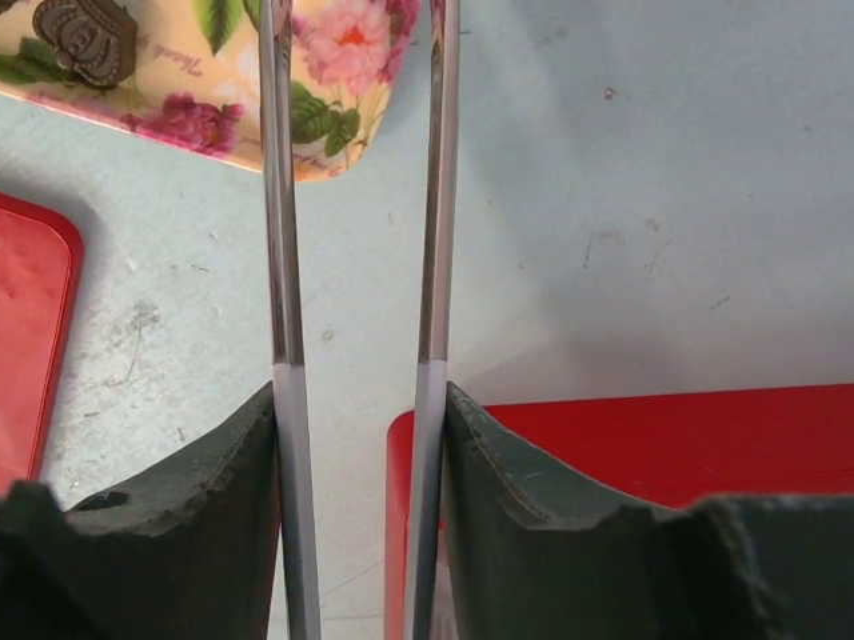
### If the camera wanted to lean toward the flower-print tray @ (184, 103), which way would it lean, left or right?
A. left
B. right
A. left

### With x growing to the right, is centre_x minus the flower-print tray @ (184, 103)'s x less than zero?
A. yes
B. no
B. no

